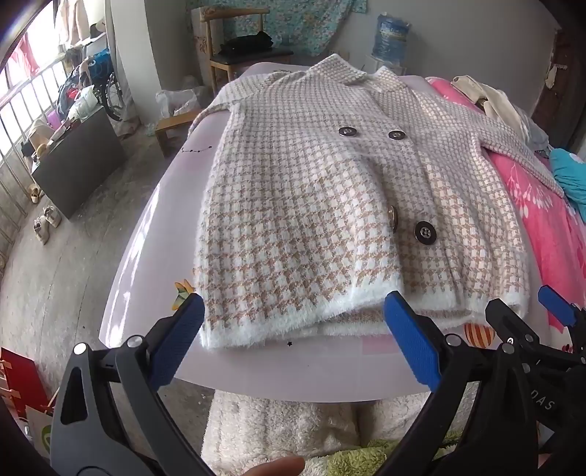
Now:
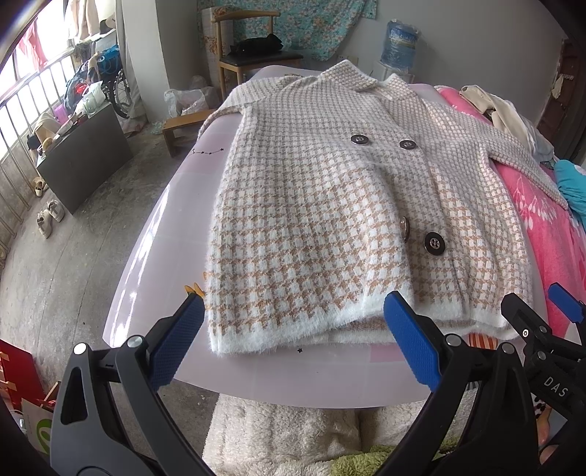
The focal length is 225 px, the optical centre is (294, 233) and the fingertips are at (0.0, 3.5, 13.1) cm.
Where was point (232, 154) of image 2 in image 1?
[220, 151]
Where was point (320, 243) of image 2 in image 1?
[307, 235]
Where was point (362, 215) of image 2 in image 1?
[349, 205]
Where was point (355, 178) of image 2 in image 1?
[342, 169]
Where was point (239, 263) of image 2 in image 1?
[226, 258]
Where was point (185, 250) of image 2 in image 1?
[175, 248]
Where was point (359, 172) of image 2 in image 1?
[345, 163]
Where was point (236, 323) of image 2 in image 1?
[225, 317]
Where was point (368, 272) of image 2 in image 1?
[356, 263]
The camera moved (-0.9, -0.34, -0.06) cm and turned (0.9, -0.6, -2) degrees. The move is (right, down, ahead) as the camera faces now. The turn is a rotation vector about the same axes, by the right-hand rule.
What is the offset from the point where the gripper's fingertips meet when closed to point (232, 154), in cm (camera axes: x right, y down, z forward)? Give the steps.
Match in image 1: (220, 151)
Lens distortion: small
Without the rotation = (220, 151) rotated by (-0.9, 0.6, 2) degrees = (226, 153)
Shift in x = 226 - 232 = -6 px, too small to triangulate
Estimated depth: about 25.7 cm
Right of the camera: about -7.6 cm
Down from the camera: about -9.7 cm
From the fingertips = (right, down, depth) - fingertips = (-7.6, -9.7, 25.7) - (0.0, 3.5, 13.1) = (-7.6, -13.2, 12.6) cm
If I closed now, would that point be between the fingertips? no
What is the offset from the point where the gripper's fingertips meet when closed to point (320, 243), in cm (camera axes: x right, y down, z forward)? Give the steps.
Match in image 1: (307, 235)
Lens distortion: small
Without the rotation = (307, 235) rotated by (-0.9, 0.6, 2) degrees = (309, 239)
Shift in x = 309 - 320 = -11 px
Pixels from centre = 309 - 294 = 15 px
Depth = (focal length * move right - pixels from centre * move ahead) / shift = (225 * (-0.9) - 15 * (-0.06)) / (-11) = (-202.5 - (-0.9)) / (-11) = -201.6 / (-11) = 18.3 cm
Right of the camera = (x - centre x) * depth / focal length = (320 - 294) * 18.3 / 225 = 2.1 cm
Down from the camera = (y - centre y) * depth / focal length = (243 - 233) * 18.3 / 225 = 0.8 cm
From the fingertips = (right, down, depth) - fingertips = (2.1, 0.8, 18.3) - (0.0, 3.5, 13.1) = (2.1, -2.7, 5.2) cm
If I closed now, would that point be between the fingertips? no
